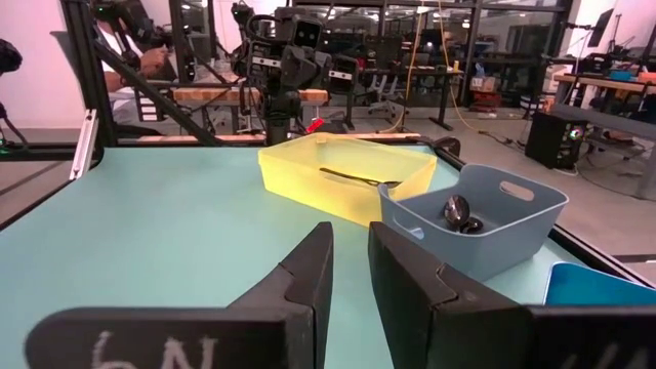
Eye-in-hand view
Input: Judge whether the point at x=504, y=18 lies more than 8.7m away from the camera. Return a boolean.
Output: False
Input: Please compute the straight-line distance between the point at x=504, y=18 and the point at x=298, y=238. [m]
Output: About 5.05m.
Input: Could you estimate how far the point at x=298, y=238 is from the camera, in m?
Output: About 0.43m.
